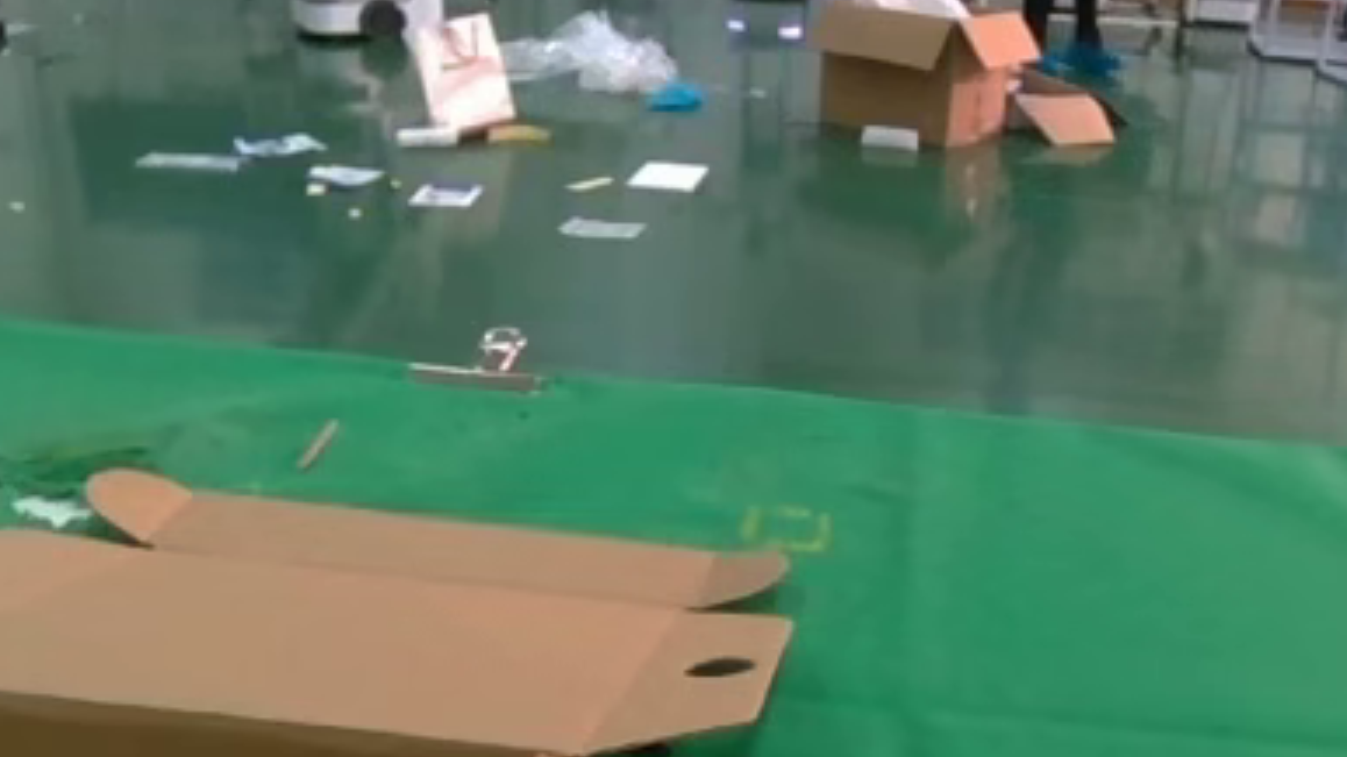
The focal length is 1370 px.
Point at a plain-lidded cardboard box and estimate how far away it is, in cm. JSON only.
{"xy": [923, 75], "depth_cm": 412.8}
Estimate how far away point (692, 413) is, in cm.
73.8
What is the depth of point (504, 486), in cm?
65.3
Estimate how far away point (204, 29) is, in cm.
479.8
